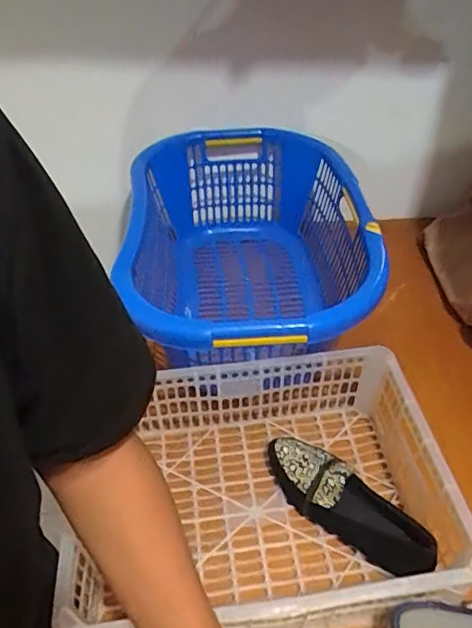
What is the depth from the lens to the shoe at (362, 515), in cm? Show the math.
Edge pixels: (267, 450), (435, 567)
Real span across the line of sight: about 27.7 cm
Span in pixels = sqrt((435 - 267)^2 + (567 - 450)^2) = 205 px
Focal length: about 500 px
Distance from the camera = focal length * real span / span in pixels = 500 * 27.7 / 205 = 67.6 cm
